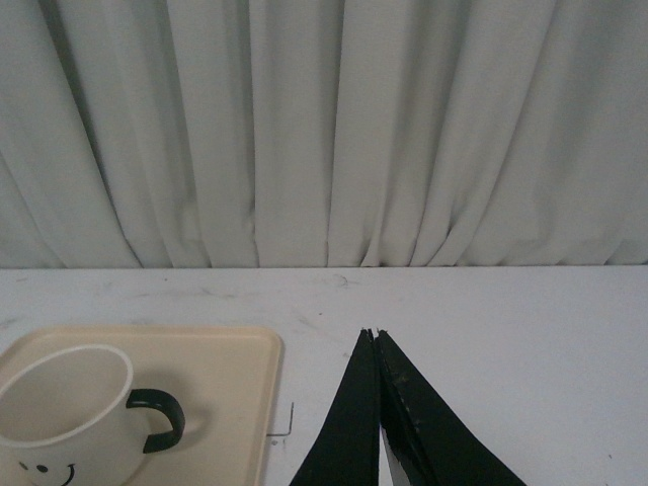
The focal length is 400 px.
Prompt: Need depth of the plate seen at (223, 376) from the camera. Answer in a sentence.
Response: The z-distance from the camera to the plate seen at (223, 376) is 42.4 cm.

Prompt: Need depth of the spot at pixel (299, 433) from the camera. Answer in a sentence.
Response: The z-distance from the camera to the spot at pixel (299, 433) is 36.6 cm.

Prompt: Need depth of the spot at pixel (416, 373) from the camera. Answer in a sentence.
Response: The z-distance from the camera to the spot at pixel (416, 373) is 8.2 cm.

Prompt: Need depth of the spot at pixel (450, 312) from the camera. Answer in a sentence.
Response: The z-distance from the camera to the spot at pixel (450, 312) is 51.9 cm.

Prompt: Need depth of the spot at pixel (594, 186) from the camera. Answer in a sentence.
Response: The z-distance from the camera to the spot at pixel (594, 186) is 51.7 cm.

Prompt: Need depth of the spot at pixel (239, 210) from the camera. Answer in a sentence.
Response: The z-distance from the camera to the spot at pixel (239, 210) is 53.3 cm.

